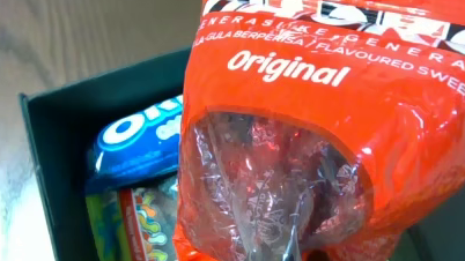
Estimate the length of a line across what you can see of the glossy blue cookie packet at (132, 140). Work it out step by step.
True span: about 4.4 cm
Edge pixels: (126, 117), (144, 179)
Span in the image = sqrt((144 - 126)^2 + (179 - 117)^2) = 65 px
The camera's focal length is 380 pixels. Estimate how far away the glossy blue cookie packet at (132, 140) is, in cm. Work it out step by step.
Depth = focal length * true span / span in the image = 380 * 4.4 / 65 = 25.7 cm
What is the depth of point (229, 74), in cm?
10.6
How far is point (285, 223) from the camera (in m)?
0.087
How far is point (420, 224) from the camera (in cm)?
20.2
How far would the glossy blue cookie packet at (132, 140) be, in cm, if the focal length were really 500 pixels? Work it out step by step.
Depth = focal length * true span / span in the image = 500 * 4.4 / 65 = 33.8 cm
